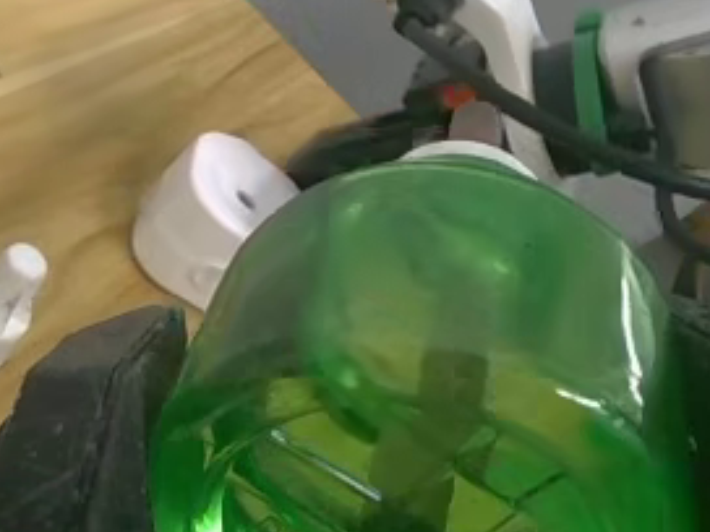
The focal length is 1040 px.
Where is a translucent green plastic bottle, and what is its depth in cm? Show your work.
Position in the image: (418, 423)
Endpoints: (152, 436), (685, 436)
Apparent size = 685 - 152 = 533 px
Physical size ≈ 4.3 cm
Depth = focal length × physical size / apparent size = 1040 × 4.3 / 533 = 8.4 cm
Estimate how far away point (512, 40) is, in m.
0.333
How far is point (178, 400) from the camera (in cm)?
8.5
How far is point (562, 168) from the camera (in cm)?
34.5
